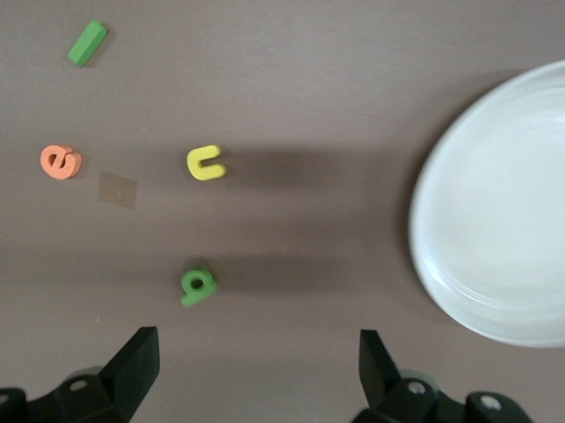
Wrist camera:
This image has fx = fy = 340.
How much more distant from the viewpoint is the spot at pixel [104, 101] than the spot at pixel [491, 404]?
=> 151 millimetres
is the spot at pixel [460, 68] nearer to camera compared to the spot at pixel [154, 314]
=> Yes
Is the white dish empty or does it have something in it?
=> The part of the white dish I can see is empty.
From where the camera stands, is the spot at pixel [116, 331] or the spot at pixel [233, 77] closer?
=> The spot at pixel [233, 77]
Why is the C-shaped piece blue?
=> The C-shaped piece isn't blue; it's yellow.
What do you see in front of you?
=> I see a few small colourful letter-shaped pieces scattered on a grey-brown surface, with part of a white dish on the right and my two black gripper fingers at the bottom.
